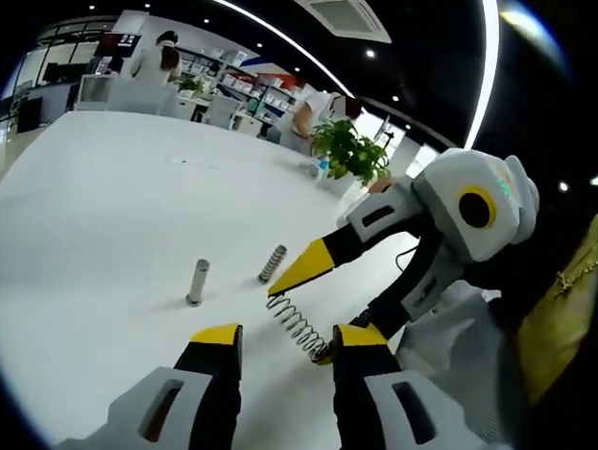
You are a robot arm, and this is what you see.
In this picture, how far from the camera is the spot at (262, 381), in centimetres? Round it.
That's 14 centimetres.

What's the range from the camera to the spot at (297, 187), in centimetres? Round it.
It's roughly 69 centimetres from the lens.

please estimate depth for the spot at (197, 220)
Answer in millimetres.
Approximately 287 millimetres.

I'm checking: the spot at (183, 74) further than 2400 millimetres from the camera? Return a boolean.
true

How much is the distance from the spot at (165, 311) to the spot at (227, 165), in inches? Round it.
Roughly 19 inches in a straight line.

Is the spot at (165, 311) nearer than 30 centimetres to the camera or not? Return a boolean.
true

